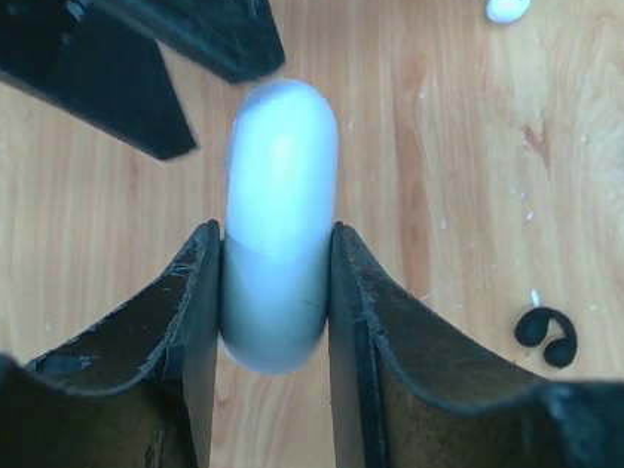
**Question:** Tell me the width of the white charging case in the real world. Round it.
**Answer:** 1 in

